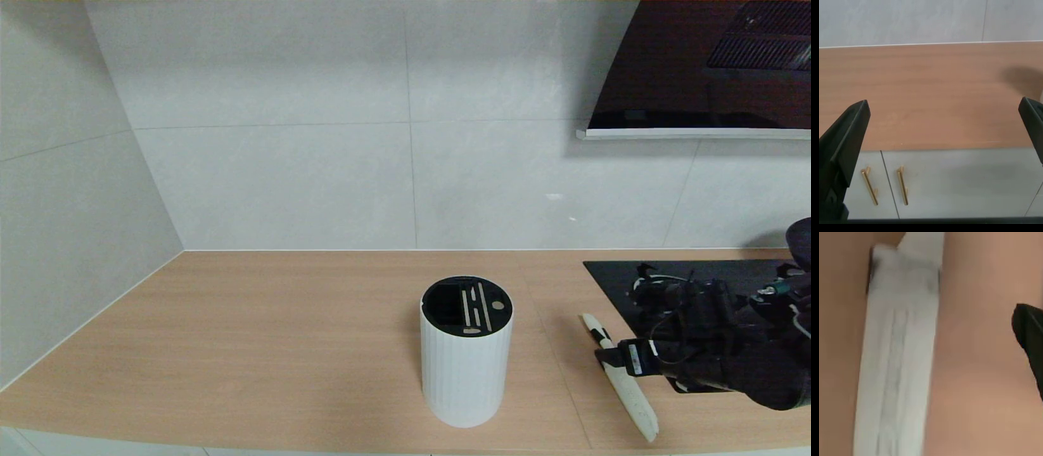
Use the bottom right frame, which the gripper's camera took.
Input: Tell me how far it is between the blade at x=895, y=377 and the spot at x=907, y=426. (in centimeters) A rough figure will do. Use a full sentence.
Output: The vector from the blade at x=895, y=377 to the spot at x=907, y=426 has a length of 3 centimeters.
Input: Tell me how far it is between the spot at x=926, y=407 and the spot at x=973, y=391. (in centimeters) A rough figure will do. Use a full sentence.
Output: The vector from the spot at x=926, y=407 to the spot at x=973, y=391 has a length of 3 centimeters.
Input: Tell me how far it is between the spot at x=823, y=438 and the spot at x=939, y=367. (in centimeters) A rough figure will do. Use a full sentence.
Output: The vector from the spot at x=823, y=438 to the spot at x=939, y=367 has a length of 8 centimeters.
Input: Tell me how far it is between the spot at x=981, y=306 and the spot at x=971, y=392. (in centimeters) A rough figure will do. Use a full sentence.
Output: The vector from the spot at x=981, y=306 to the spot at x=971, y=392 has a length of 5 centimeters.
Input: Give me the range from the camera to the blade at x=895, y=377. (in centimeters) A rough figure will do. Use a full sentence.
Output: Looking through the camera, the blade at x=895, y=377 is about 21 centimeters away.
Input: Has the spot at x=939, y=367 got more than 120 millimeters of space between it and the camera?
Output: yes
